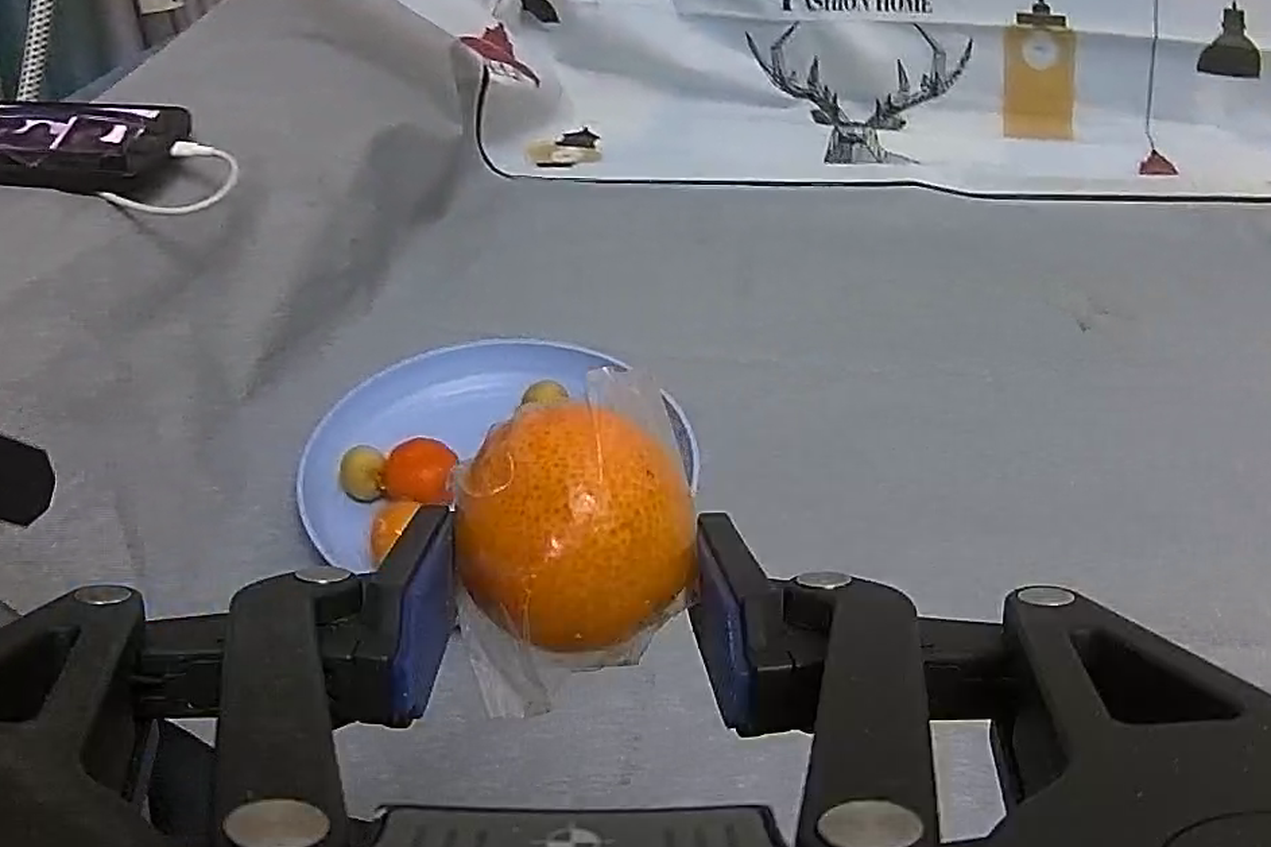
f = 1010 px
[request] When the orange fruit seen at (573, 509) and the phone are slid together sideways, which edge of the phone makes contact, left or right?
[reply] Right.
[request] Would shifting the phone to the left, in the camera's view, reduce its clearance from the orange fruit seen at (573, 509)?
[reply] No.
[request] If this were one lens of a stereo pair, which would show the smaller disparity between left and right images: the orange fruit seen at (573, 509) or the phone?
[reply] The phone.
